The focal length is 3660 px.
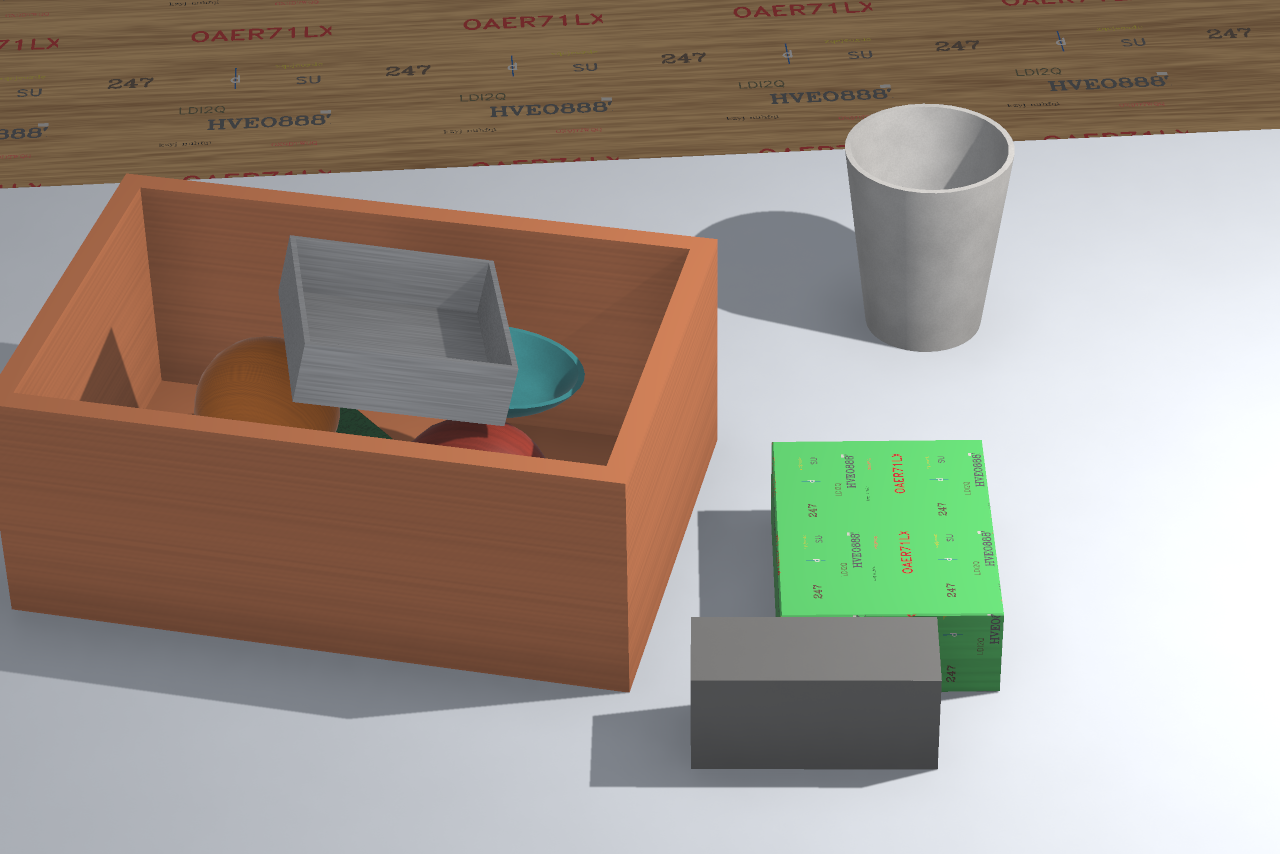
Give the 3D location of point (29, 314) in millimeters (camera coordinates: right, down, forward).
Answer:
(-323, -59, 1935)

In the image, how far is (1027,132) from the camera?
3734 millimetres

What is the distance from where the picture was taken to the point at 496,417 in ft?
5.568

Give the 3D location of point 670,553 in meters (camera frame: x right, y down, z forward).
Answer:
(0.015, 0.060, 1.742)

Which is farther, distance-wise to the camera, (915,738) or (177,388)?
(177,388)

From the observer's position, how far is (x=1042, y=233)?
1.985m

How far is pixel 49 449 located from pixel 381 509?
15.7 cm

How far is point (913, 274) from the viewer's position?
73.30 inches

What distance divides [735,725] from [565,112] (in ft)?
7.244

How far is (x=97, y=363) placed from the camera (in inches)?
70.06

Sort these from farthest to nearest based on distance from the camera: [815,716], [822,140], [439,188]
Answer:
[822,140], [439,188], [815,716]

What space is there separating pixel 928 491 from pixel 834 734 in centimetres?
15.4

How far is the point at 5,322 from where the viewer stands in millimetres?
1930

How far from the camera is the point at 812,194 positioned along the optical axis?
2.020 meters

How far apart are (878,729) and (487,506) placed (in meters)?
0.200

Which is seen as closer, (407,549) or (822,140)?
(407,549)

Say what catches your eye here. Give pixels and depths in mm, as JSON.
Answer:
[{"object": "tray", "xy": [396, 331], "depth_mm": 1746}, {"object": "box", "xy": [892, 543], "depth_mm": 1692}]

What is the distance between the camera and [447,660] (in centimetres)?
169.3
